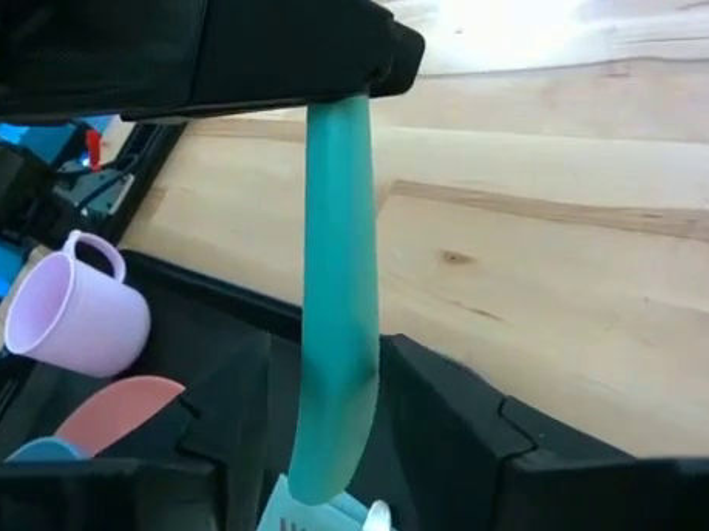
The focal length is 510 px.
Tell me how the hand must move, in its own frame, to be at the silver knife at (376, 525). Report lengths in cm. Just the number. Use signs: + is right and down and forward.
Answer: 3, 16, 10
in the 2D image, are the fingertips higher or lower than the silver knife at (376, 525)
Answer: higher
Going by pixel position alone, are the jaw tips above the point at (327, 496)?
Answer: yes
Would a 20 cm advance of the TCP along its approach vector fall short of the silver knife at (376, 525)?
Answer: no
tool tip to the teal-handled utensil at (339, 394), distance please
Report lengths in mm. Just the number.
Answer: 7
